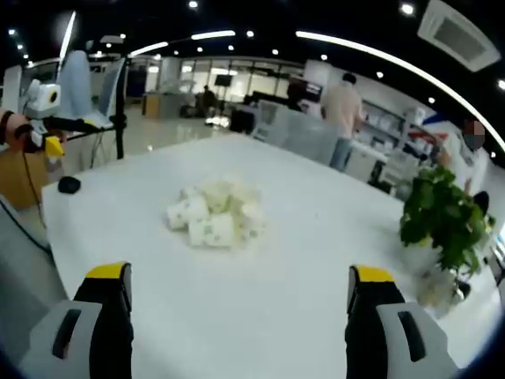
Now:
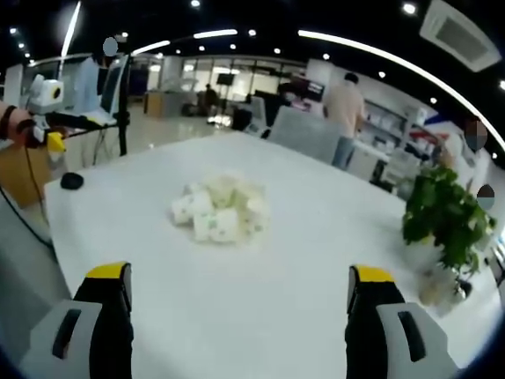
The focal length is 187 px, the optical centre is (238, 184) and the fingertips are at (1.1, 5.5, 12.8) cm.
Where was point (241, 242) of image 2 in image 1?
[236, 247]
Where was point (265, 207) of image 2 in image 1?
[260, 212]
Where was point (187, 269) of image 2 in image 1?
[183, 273]
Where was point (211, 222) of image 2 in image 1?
[207, 228]
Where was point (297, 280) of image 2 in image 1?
[293, 285]
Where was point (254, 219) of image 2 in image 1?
[249, 225]
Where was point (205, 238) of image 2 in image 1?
[200, 243]
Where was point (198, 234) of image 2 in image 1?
[193, 239]
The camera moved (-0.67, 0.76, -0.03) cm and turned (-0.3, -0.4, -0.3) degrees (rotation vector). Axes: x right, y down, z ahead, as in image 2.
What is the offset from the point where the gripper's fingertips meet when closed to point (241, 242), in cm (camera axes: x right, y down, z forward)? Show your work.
In image 1: (236, 247)
Lens distortion: small
Without the rotation = (236, 247) rotated by (0.3, 0.4, 0.3) degrees = (237, 246)
Disparity in x = 237 − 241 = -4 px, too small to triangulate
Depth ≈ 38.1 cm
Right of the camera ≈ 0.7 cm
Down from the camera ≈ 12.3 cm
Offset = (right, down, depth) − fingertips = (0.7, 12.3, 38.1) − (1.1, 5.5, 12.8) = (-0.4, 6.8, 25.3) cm
Between the fingers? no
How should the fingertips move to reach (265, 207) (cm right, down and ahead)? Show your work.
In image 1: (260, 212)
Lens distortion: small
Without the rotation = (260, 212) rotated by (0.3, 0.4, 0.3) degrees = (261, 211)
Disparity in x = 261 − 265 = -4 px, too small to triangulate
Depth ≈ 36.8 cm
Right of the camera = (x − centre x) × depth / focal length = (265 − 238) × 36.8 / 187 = 5.3 cm
Down from the camera = (y − centre y) × depth / focal length = (207 − 184) × 36.8 / 187 = 4.5 cm
Offset = (right, down, depth) − fingertips = (5.3, 4.5, 36.8) − (1.1, 5.5, 12.8) = (4.2, -1.0, 24.0) cm
Between the fingers? no
